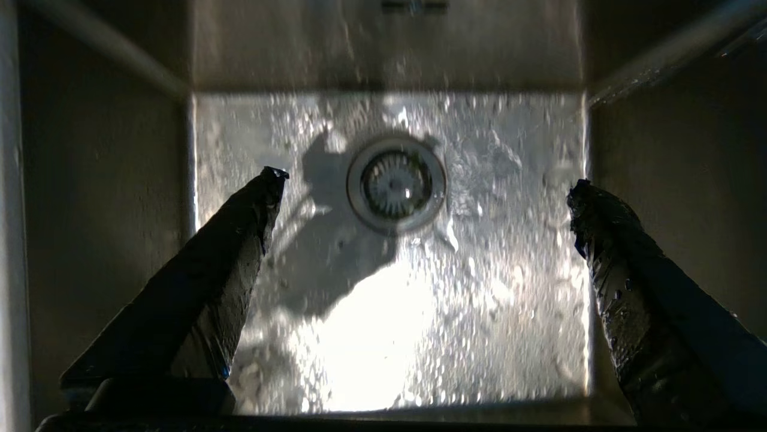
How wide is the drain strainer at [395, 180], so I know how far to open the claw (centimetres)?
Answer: ~11.5cm.
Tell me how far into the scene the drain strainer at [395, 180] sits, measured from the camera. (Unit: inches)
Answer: ~18.2in.
